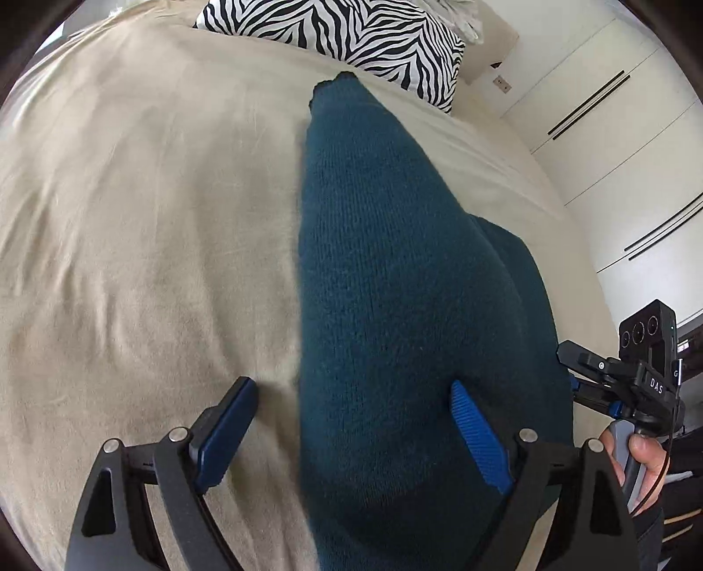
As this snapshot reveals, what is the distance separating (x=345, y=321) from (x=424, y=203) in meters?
0.076

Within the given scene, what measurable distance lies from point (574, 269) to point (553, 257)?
5.23 inches

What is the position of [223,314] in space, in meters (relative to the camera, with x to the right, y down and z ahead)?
(-0.051, 0.004, 0.099)

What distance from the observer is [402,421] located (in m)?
0.097

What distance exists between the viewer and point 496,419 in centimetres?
7.3

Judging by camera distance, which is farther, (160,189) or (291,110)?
(291,110)

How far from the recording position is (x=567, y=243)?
44.6cm

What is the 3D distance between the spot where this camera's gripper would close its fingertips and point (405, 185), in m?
0.102

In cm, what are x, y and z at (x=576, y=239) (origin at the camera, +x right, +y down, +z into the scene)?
(61.7, -18.0, 53.6)

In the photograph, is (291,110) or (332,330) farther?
(291,110)

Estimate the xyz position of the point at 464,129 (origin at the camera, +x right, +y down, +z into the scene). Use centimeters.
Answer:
(21.0, -32.9, 39.6)

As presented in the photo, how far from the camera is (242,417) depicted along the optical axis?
84mm

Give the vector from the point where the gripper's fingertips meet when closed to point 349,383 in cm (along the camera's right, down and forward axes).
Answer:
(-0.1, -0.5, -3.2)

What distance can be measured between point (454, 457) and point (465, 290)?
7.6 centimetres

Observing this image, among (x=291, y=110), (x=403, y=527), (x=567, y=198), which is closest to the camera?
(x=403, y=527)

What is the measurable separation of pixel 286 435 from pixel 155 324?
0.222ft

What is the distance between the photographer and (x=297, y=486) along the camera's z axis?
91 millimetres

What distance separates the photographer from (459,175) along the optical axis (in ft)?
0.884

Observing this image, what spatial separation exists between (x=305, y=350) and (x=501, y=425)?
0.080 metres

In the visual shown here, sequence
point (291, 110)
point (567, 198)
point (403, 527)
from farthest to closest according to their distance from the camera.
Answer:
point (567, 198) > point (291, 110) > point (403, 527)

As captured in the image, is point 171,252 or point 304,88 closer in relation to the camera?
point 171,252

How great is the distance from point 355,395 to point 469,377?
0.172 ft

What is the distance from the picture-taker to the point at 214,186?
0.117 meters

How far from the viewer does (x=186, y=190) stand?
109 millimetres

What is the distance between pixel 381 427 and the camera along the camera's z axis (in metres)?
0.095

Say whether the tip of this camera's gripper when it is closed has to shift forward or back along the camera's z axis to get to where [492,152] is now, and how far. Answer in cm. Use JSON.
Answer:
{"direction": "forward", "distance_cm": 28.2}

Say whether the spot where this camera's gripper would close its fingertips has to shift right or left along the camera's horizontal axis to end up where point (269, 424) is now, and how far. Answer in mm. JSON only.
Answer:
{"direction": "left", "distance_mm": 32}
